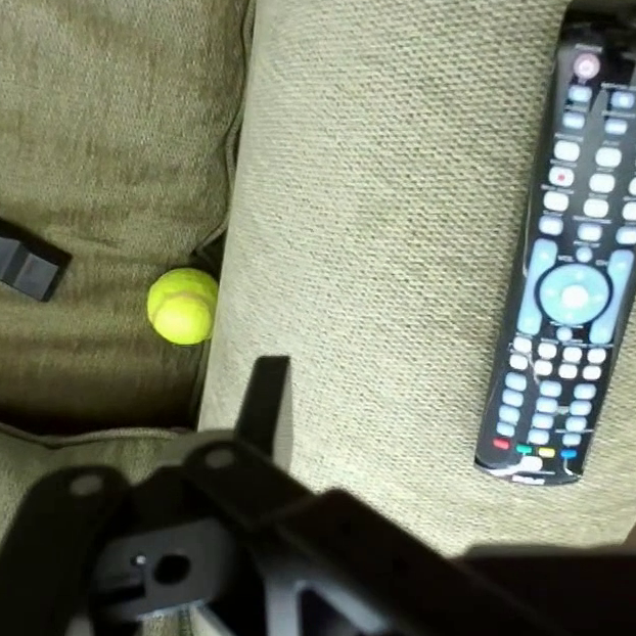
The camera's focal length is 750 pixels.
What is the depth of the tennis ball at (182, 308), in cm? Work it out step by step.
Physical size ≈ 6.5 cm
Endpoints: (182, 268), (182, 345)
Apparent size = 345 - 268 = 77 px
Distance from the camera = focal length × physical size / apparent size = 750 × 6.5 / 77 = 63.3 cm
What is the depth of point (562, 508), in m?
0.392
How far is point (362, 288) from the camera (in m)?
0.353
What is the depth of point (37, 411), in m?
0.686
